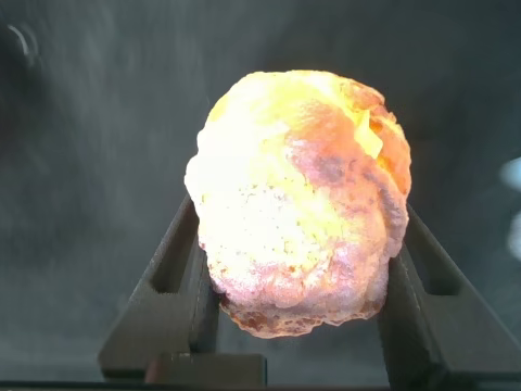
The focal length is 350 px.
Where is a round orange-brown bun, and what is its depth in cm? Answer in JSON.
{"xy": [296, 201], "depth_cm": 7.6}
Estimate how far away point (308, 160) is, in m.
0.075
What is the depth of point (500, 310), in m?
0.203
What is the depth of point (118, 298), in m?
0.202
